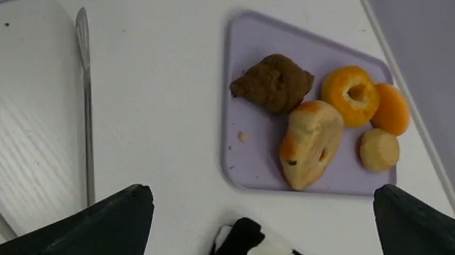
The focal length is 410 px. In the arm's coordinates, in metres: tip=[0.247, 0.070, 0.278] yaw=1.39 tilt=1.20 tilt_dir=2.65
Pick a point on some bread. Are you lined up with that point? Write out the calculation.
Bread: pixel (313, 136)
Spot straight below the gripper: (82, 214)
Offset right in the picture ≈ 0.218 m
Offset up in the picture ≈ 0.089 m
Picture right, in the arm's axes = (cos(yaw), sin(yaw)) = (cos(1.39), sin(1.39)) = (0.180, 0.984)
Picture up, in the arm's axes = (-sin(yaw), cos(yaw)) = (-0.984, 0.180)
Move = offset right · picture right + offset up · picture up = 0.218 · (0.180, 0.984) + 0.089 · (-0.984, 0.180) = (-0.048, 0.231) m
New position = tip + move = (0.247, 0.070) + (-0.048, 0.231) = (0.199, 0.301) m
Distance to move = √((-0.048)² + 0.231²) = 0.236 m
Lined up (within 0.02 m)? 0.236 ≥ 0.02, so no
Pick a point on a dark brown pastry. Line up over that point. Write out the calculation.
Dark brown pastry: pixel (277, 85)
Spot straight below the gripper: (82, 214)
Offset right in the picture ≈ 0.186 m
Offset up in the picture ≈ 0.150 m
Picture right, in the arm's axes = (cos(yaw), sin(yaw)) = (cos(1.39), sin(1.39)) = (0.180, 0.984)
Picture up, in the arm's axes = (-sin(yaw), cos(yaw)) = (-0.984, 0.180)
Move = offset right · picture right + offset up · picture up = 0.186 · (0.180, 0.984) + 0.150 · (-0.984, 0.180) = (-0.114, 0.210) m
New position = tip + move = (0.247, 0.070) + (-0.114, 0.210) = (0.133, 0.280) m
Distance to move = √((-0.114)² + 0.210²) = 0.239 m
Lined up before moving (within 0.02 m)? 0.239 ≥ 0.02, so no
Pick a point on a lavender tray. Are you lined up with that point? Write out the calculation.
Lavender tray: pixel (251, 166)
Spot straight below the gripper: (82, 214)
Offset right in the picture ≈ 0.181 m
Offset up in the picture ≈ 0.060 m
Picture right, in the arm's axes = (cos(yaw), sin(yaw)) = (cos(1.39), sin(1.39)) = (0.180, 0.984)
Picture up, in the arm's axes = (-sin(yaw), cos(yaw)) = (-0.984, 0.180)
Move = offset right · picture right + offset up · picture up = 0.181 · (0.180, 0.984) + 0.060 · (-0.984, 0.180) = (-0.026, 0.189) m
New position = tip + move = (0.247, 0.070) + (-0.026, 0.189) = (0.221, 0.259) m
Distance to move = √((-0.026)² + 0.189²) = 0.191 m
Lined up (within 0.02 m)? 0.191 ≥ 0.02, so no
